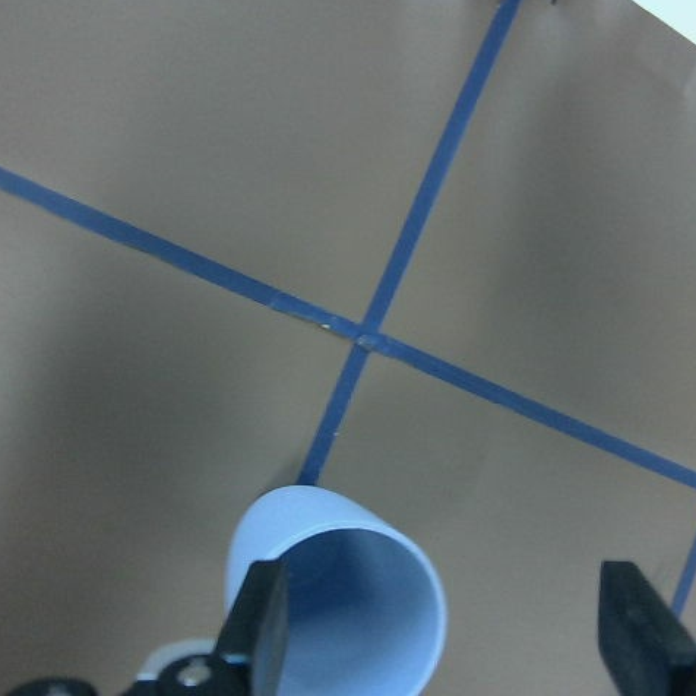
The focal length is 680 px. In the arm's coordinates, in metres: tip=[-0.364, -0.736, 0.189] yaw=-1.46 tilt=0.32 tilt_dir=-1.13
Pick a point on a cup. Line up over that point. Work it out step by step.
Cup: pixel (369, 611)
Spot straight below the gripper: (302, 461)
Gap right in the picture ≈ 0.021 m
Gap up in the picture ≈ -0.060 m
Picture right, in the arm's axes = (cos(yaw), sin(yaw)) = (cos(-1.46), sin(-1.46)) = (0.111, -0.994)
Picture up, in the arm's axes = (-sin(yaw), cos(yaw)) = (0.994, 0.111)
Move = gap right * picture right + gap up * picture up = 0.021 * (0.111, -0.994) + (-0.060) * (0.994, 0.111) = (-0.057, -0.028) m
New position = tip + move = (-0.364, -0.736) + (-0.057, -0.028) = (-0.421, -0.764) m
Length of the move = sqrt((-0.057)^2 + (-0.028)^2) = 0.064 m
Already lined up (within 0.02 m)? 0.064 >= 0.02, so no
